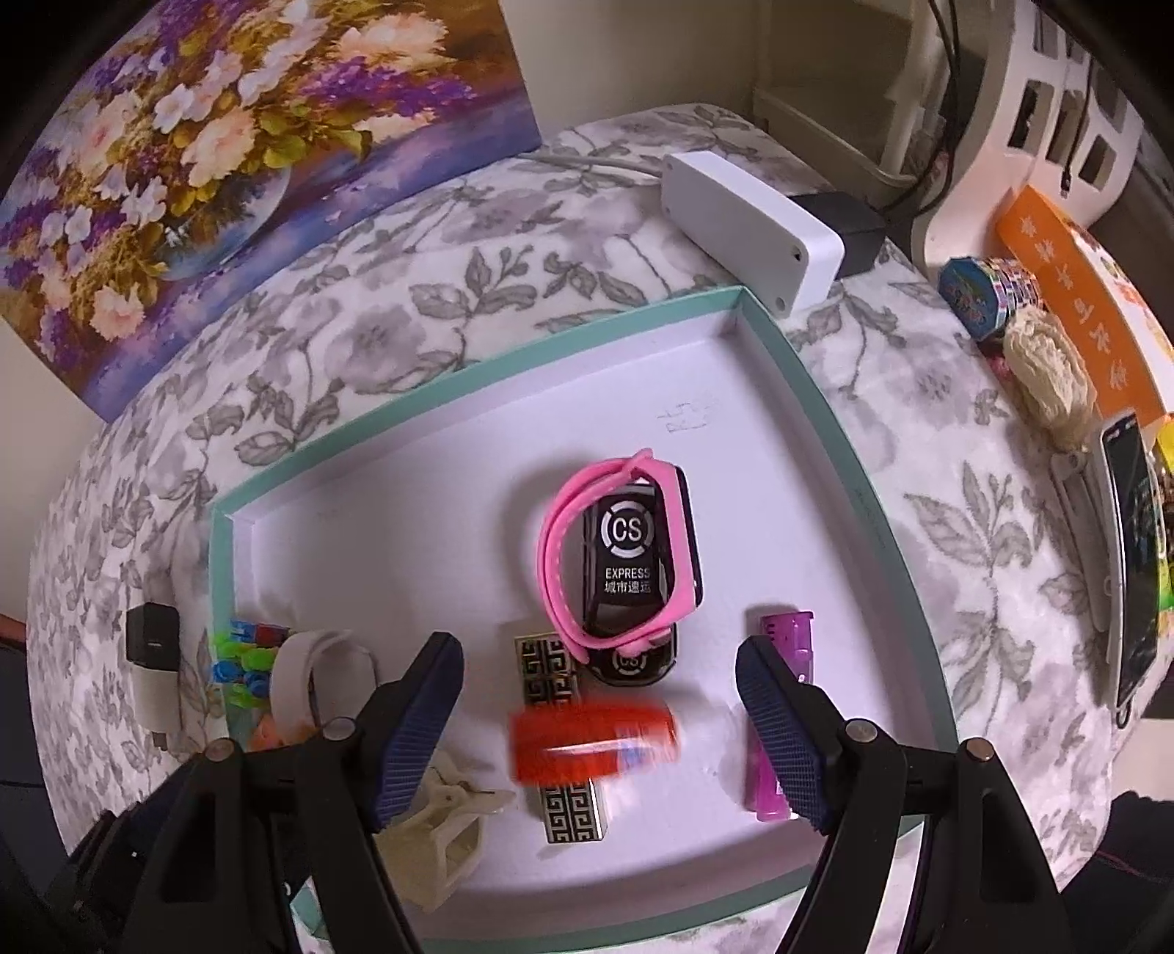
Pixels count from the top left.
Before I pick it up, is the pink watch located at <624, 551> wider than 10 centimetres? Write 1 for yes and 0 for no.
=> 0
Tell me how far into the scene the gold patterned lighter located at <571, 812> sits, measured from the camera. Round it. Spell it out.
=> thirteen centimetres
The pink watch located at <624, 551> — depth? Round it. Spell it out.
=> fifteen centimetres
depth from camera for the teal-rimmed white box located at <472, 376>
Round it. Spell it out.
=> eighteen centimetres
